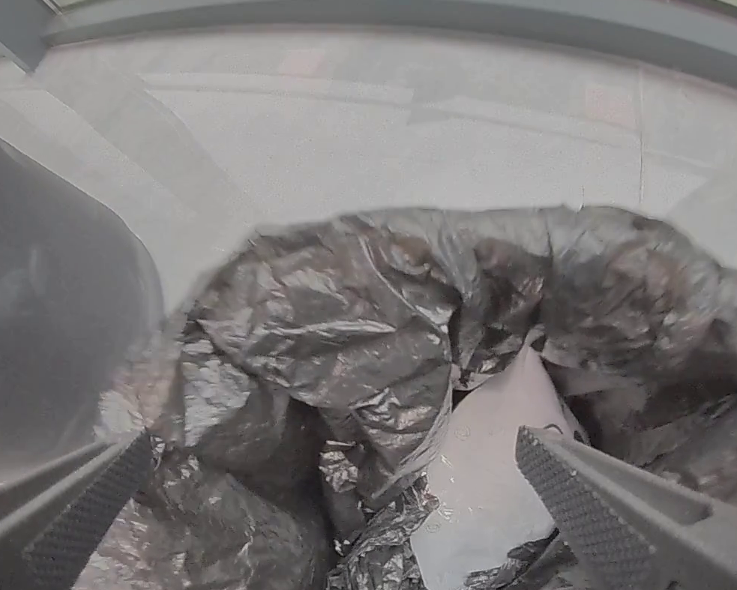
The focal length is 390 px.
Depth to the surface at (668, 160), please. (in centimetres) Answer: 31.3 centimetres
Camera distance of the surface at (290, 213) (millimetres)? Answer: 383 millimetres
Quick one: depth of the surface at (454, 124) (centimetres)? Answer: 36.7 centimetres
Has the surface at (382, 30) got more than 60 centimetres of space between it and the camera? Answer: No
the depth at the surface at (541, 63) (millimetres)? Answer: 361 millimetres
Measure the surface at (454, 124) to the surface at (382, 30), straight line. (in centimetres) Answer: 17.3 centimetres
